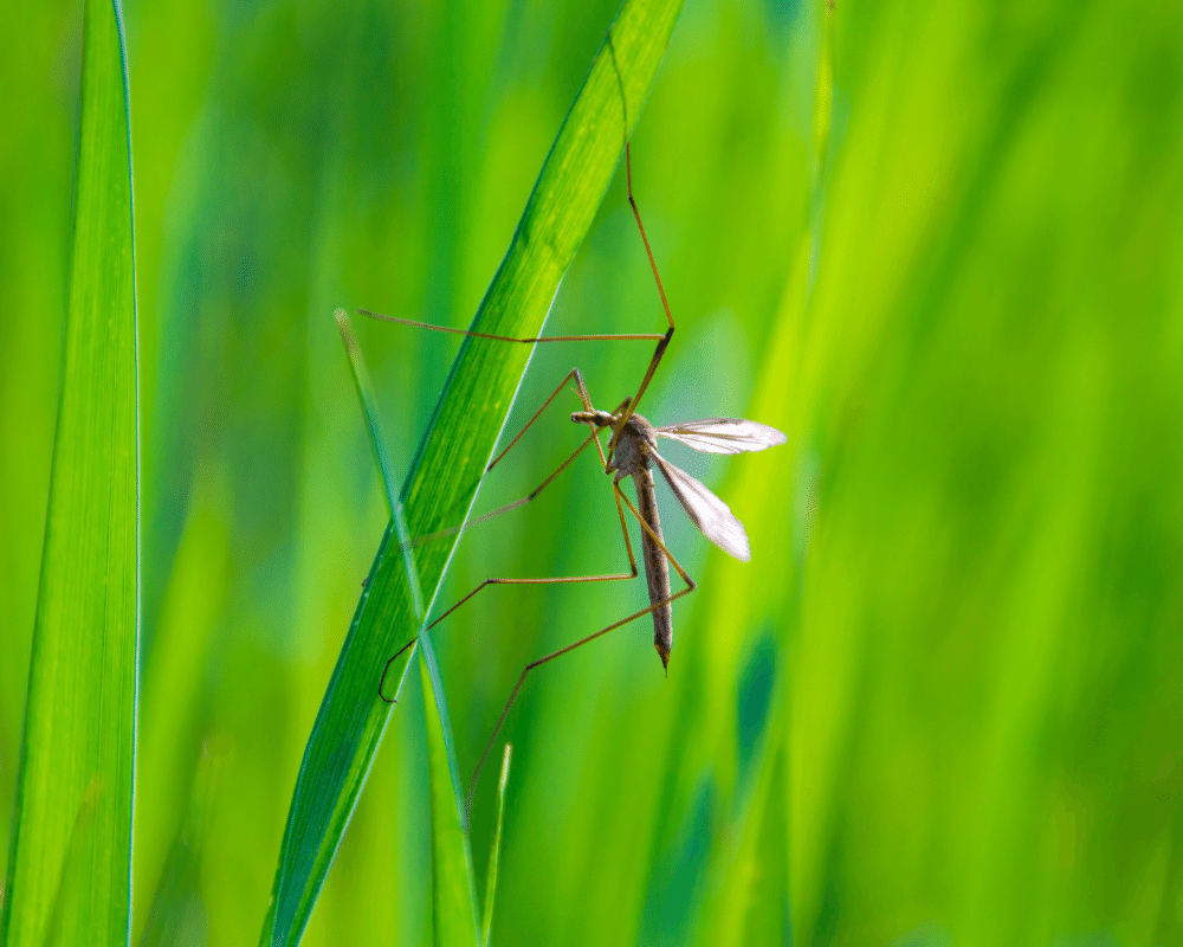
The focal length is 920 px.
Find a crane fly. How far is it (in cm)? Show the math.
Location: (618, 465)
Edge pixels: (470, 809), (612, 45)
Size in the image = √((612 - 470)² + (809 - 45)²) = 777 px
Real size ≈ 6.3 cm
Distance = focal length × real size / size in the image = 920 × 6.3 / 777 = 7.5 cm
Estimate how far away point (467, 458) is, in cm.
5.2
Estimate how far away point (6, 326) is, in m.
0.075
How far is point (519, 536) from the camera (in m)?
0.084
